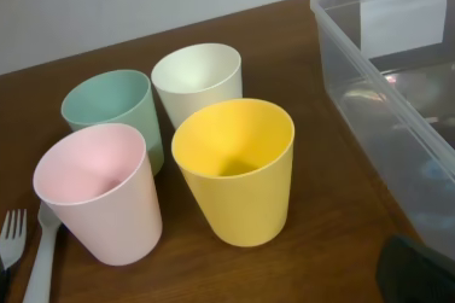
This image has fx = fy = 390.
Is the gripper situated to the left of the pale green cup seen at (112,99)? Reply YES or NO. NO
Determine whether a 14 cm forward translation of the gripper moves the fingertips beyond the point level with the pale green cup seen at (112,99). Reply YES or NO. NO
